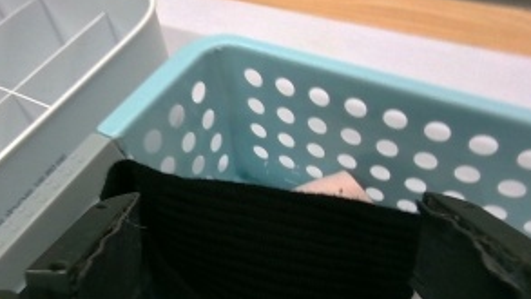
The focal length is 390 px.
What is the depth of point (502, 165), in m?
0.13
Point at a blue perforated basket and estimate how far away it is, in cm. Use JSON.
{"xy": [252, 113], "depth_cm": 18.2}
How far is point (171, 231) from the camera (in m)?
0.10
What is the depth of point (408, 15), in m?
0.31
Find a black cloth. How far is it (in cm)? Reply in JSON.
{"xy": [303, 241], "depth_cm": 11.2}
